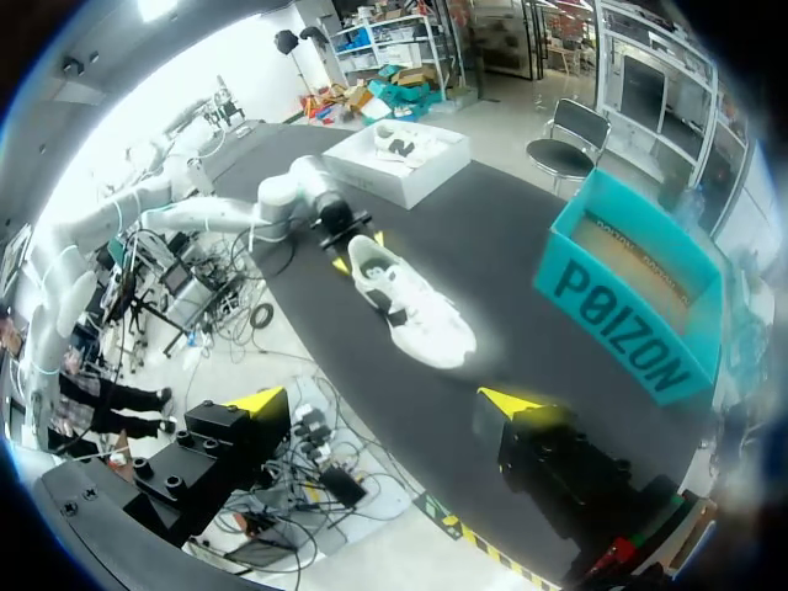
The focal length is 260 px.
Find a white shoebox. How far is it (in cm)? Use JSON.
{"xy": [403, 185], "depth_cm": 57.9}
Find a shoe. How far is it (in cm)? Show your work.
Position in the image: (427, 326)
Endpoints: (388, 320), (426, 282)
Size in the image = sqrt((426 - 388)**2 + (320 - 282)**2) = 54 px
Real size ~ 8.9 cm
Distance from the camera = focal length * real size / size in the image = 260 * 8.9 / 54 = 42.9 cm
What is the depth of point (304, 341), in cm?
52.3
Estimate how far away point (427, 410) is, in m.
0.40
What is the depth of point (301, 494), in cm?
87.4
